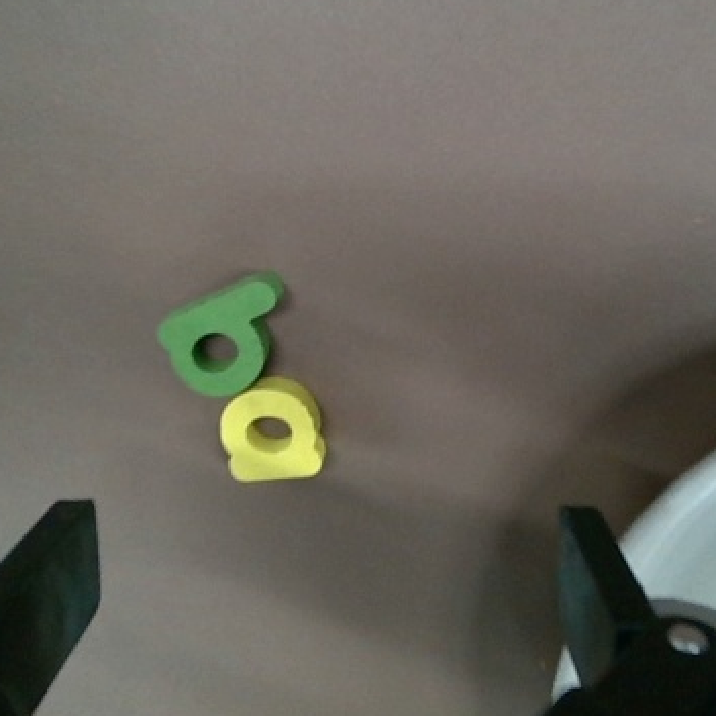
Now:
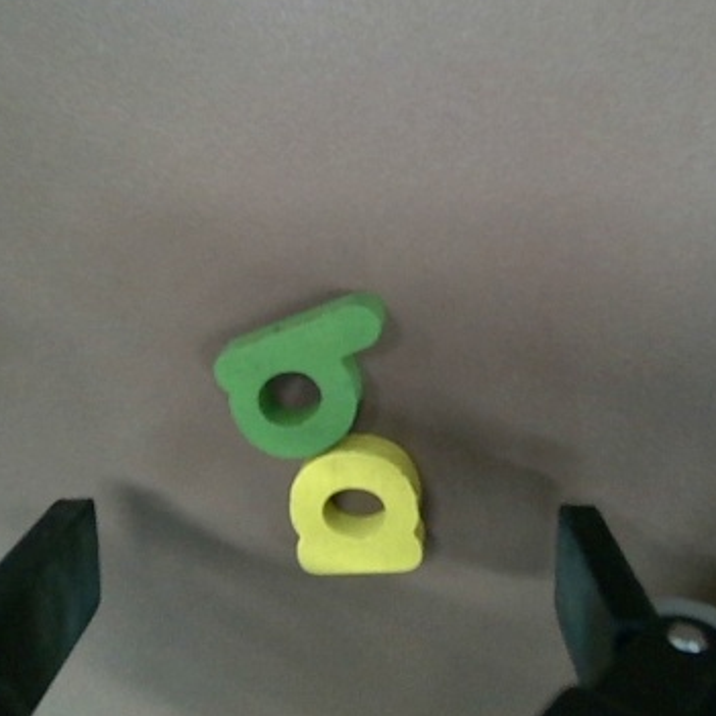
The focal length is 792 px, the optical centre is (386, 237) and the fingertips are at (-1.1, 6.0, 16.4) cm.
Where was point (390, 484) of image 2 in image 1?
[294, 412]
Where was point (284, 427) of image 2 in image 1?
[212, 374]
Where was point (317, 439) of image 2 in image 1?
[237, 381]
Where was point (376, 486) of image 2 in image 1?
[283, 414]
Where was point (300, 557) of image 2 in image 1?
[232, 470]
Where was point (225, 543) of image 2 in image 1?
[176, 461]
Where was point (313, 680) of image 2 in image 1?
[249, 562]
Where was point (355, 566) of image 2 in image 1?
[273, 474]
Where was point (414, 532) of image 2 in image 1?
[314, 447]
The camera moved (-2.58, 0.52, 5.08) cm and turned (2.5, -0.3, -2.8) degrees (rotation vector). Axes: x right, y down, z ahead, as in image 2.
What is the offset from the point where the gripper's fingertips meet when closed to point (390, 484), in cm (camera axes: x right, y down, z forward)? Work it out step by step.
In image 1: (294, 412)
Lens distortion: small
With the camera's turn undone = (294, 412) rotated by (-2.5, 0.3, 2.8) degrees = (288, 444)
Parallax in x = 288 - 390 = -102 px
Pixels from centre = 288 - 386 = -98 px
Depth = (focal length * move right - pixels from centre * move ahead) / parallax = (792 * (-2.58) - (-98) * 5.08) / (-102) = (-2043.36 - (-497.84)) / (-102) = -1545.52 / (-102) = 15.2 cm
Right of the camera = (x - centre x) * depth / focal length = (390 - 386) * 15.2 / 792 = 0.1 cm
Down from the camera = (y - centre y) * depth / focal length = (484 - 237) * 15.2 / 792 = 4.7 cm
Offset = (right, down, depth) - fingertips = (0.1, 4.7, 15.2) - (-1.1, 6.0, 16.4) = (1.2, -1.3, -1.2) cm
Between the fingers? maybe
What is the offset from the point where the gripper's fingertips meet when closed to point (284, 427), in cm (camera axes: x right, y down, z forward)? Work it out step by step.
In image 1: (212, 374)
Lens distortion: small
With the camera's turn undone = (212, 374) rotated by (-2.5, 0.3, 2.8) degrees = (208, 401)
Parallax in x = 208 - 284 = -76 px
Pixels from centre = 208 - 386 = -178 px
Depth = (focal length * move right - pixels from centre * move ahead) / parallax = (792 * (-2.58) - (-178) * 5.08) / (-76) = (-2043.36 - (-904.24)) / (-76) = -1139.12 / (-76) = 15.0 cm
Right of the camera = (x - centre x) * depth / focal length = (284 - 386) * 15.0 / 792 = -1.9 cm
Down from the camera = (y - centre y) * depth / focal length = (427 - 237) * 15.0 / 792 = 3.6 cm
Offset = (right, down, depth) - fingertips = (-1.9, 3.6, 15.0) - (-1.1, 6.0, 16.4) = (-0.8, -2.4, -1.4) cm
Between the fingers? no
